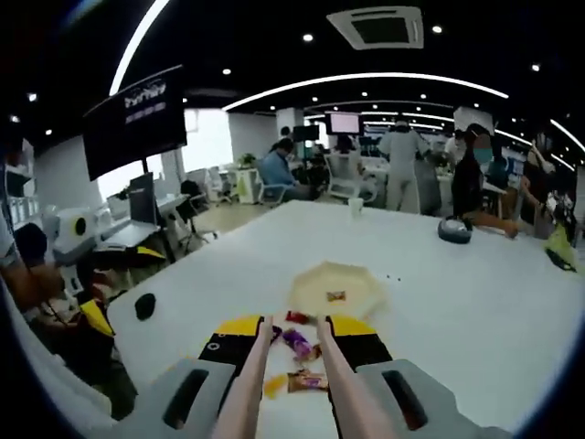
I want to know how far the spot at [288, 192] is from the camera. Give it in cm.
236.1 cm
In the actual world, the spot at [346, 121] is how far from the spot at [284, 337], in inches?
111.4 in
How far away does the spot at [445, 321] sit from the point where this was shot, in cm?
29.6 cm
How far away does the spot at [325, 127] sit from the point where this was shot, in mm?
2493 mm
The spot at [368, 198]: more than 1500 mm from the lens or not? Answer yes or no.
Yes
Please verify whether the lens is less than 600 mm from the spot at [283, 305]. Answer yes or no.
Yes
